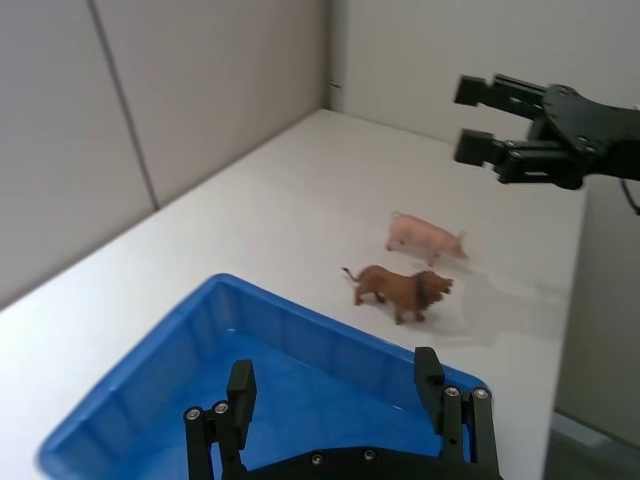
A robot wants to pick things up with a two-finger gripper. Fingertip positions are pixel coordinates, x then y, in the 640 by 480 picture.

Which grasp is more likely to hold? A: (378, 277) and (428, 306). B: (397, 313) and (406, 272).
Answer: B

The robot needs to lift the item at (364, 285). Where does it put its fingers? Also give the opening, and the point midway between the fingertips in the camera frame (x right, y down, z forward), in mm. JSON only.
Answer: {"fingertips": [[379, 307], [404, 272]], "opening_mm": 56, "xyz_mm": [69, 53, 386]}

